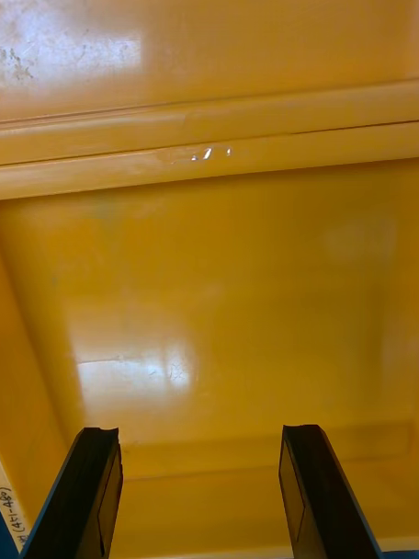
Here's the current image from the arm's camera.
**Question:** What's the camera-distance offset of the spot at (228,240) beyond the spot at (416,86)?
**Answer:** 0.093 metres

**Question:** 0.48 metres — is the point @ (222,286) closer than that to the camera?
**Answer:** Yep

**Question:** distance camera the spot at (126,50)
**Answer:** 0.196 metres

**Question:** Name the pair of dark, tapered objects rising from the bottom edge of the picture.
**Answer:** Gripper fingers

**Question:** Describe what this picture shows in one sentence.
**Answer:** Two dark gripper fingers reach into view in front of an empty, glossy yellow-orange container with light reflecting off its surfaces.

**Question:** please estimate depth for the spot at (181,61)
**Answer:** 0.199 metres

